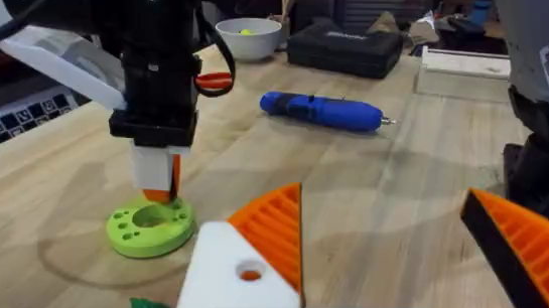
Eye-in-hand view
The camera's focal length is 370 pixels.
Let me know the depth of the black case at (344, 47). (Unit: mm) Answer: 775 mm
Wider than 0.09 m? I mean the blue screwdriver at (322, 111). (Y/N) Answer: N
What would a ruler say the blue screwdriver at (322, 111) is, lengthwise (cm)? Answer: 23.0 cm
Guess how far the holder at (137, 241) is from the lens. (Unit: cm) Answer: 36.6 cm
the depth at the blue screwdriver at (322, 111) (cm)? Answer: 58.5 cm
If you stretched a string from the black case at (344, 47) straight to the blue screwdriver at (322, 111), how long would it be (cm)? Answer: 26.2 cm
